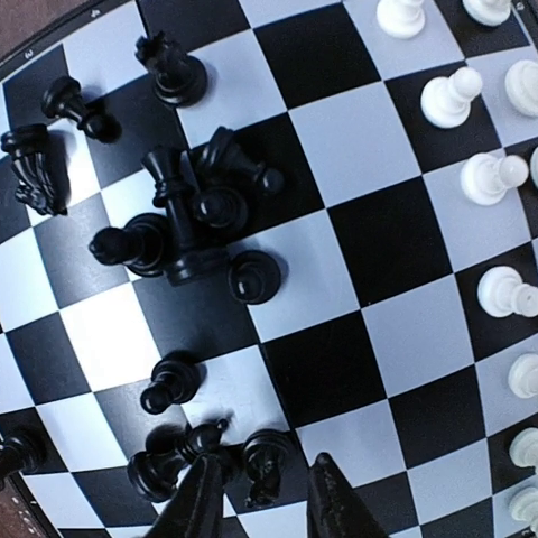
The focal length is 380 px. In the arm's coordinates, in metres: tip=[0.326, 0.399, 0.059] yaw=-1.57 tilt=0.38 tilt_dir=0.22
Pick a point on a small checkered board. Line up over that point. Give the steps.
Small checkered board: pixel (376, 359)
Going straight down, the gripper lands at: (268, 439)
Error right in the image ≈ 0.033 m
Error up in the image ≈ 0.024 m
Image right, in the arm's axes = (cos(yaw), sin(yaw)) = (cos(-1.57), sin(-1.57)) = (0.001, -1.000)
Image up, in the arm's axes = (-sin(yaw), cos(yaw)) = (1.000, 0.001)
Move = error right × image right + error up × image up = 0.033 × (0.001, -1.000) + 0.024 × (1.000, 0.001) = (0.024, -0.033) m
Goal = tip + move = (0.326, 0.399) + (0.024, -0.033) = (0.350, 0.366) m
Length of the move = √(0.024² + (-0.033)²) = 0.041 m
Lined up before the move (within 0.02 m)? 0.041 ≥ 0.02, so no
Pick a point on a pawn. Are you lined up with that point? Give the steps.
Pawn: pixel (447, 98)
Going straight down, the gripper lands at: (268, 439)
Error right in the image ≈ 0.054 m
Error up in the image ≈ 0.103 m
Image right, in the arm's axes = (cos(yaw), sin(yaw)) = (cos(-1.57), sin(-1.57)) = (0.001, -1.000)
Image up, in the arm's axes = (-sin(yaw), cos(yaw)) = (1.000, 0.001)
Move = error right × image right + error up × image up = 0.054 × (0.001, -1.000) + 0.103 × (1.000, 0.001) = (0.103, -0.054) m
Goal = tip + move = (0.326, 0.399) + (0.103, -0.054) = (0.429, 0.345) m
Length of the move = √(0.103² + (-0.054)²) = 0.116 m
Lined up (within 0.02 m)? 0.116 ≥ 0.02, so no
